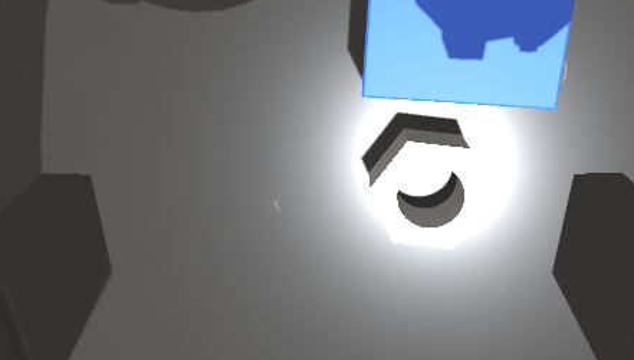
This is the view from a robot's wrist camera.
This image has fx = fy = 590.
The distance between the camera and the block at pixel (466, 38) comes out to 17.9 centimeters.
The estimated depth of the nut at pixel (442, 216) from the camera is 22.1 centimeters.
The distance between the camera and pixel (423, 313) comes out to 24.8 centimeters.
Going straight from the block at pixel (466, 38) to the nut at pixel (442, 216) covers 7.1 centimeters.
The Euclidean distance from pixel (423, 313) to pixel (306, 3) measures 13.4 centimeters.
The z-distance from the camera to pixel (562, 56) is 17.8 centimeters.
